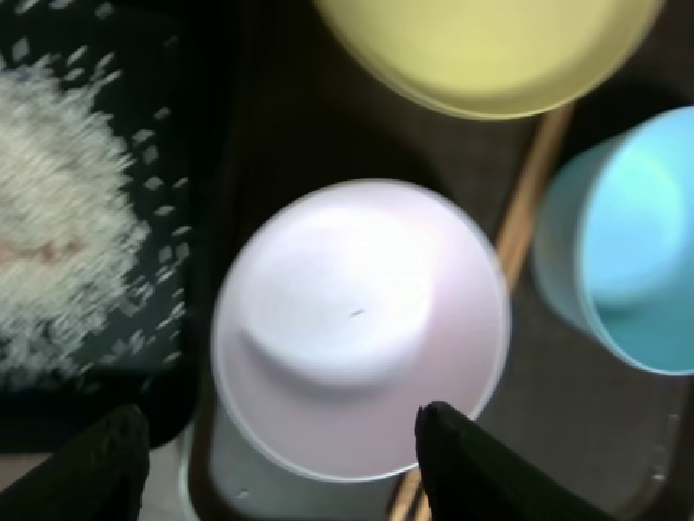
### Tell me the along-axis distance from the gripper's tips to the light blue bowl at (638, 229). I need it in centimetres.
16.5 centimetres along the approach axis.

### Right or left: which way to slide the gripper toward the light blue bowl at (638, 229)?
right

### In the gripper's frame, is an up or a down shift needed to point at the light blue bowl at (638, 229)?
The gripper should go down.

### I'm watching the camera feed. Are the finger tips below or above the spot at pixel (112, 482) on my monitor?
The finger tips appear above the spot at pixel (112, 482) in the 2D image.

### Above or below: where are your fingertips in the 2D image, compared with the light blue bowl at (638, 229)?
In the 2D image, the fingertips are below the light blue bowl at (638, 229).

